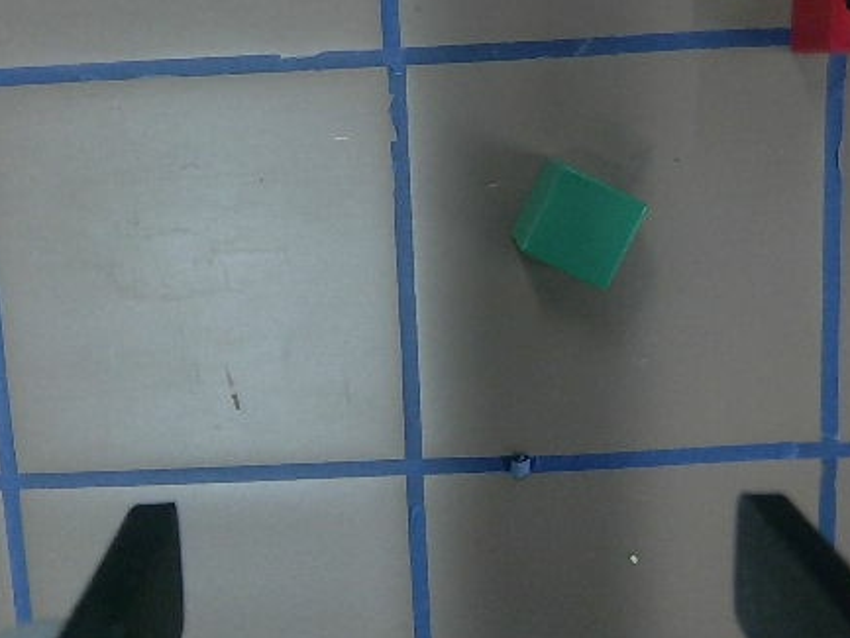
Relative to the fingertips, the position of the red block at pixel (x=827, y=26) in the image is higher.
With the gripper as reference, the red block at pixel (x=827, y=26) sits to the right.
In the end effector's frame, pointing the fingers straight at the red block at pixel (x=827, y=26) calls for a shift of 0.206 metres to the right and 0.106 metres up.
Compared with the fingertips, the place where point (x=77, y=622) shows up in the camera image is lower.
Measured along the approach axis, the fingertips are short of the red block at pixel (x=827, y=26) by 0.304 metres.
